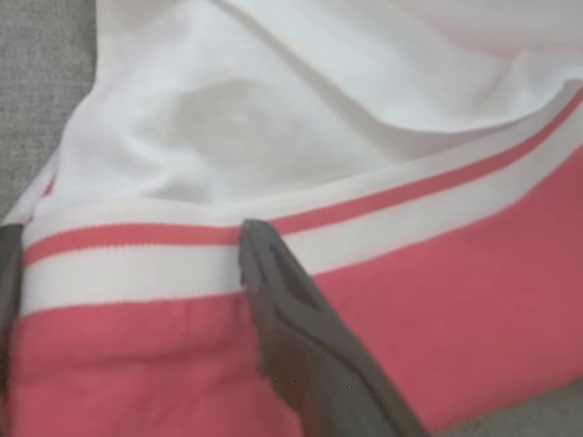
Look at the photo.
Measured in 3D, the distance from the point at (66, 104) to the point at (382, 408) is 0.073 m.
Of the point at (66, 104) and the point at (434, 49), the lower depth value goes to the point at (66, 104).
The distance between the lens and the point at (382, 408) is 0.074 m.
The straight-line distance between the point at (309, 302) and the point at (434, 49) is 0.090 m.
The point at (480, 155) and the point at (466, 87) sit about 0.020 m from each other.
The point at (480, 155) is at a depth of 0.146 m.
The point at (466, 87) appears at a camera distance of 0.154 m.
Judging by eye, the point at (309, 302) is 0.088 m from the camera.
